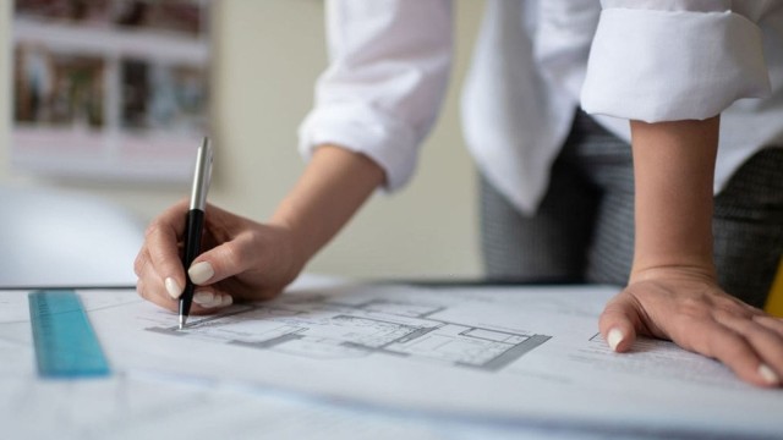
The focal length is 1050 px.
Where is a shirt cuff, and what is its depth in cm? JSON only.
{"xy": [672, 64], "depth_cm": 74.2}
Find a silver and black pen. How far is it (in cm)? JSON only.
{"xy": [195, 225], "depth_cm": 77.9}
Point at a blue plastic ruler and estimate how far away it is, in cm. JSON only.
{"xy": [64, 336], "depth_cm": 65.8}
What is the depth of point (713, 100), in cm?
73.8
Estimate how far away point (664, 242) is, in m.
0.759
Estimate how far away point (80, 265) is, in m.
1.011
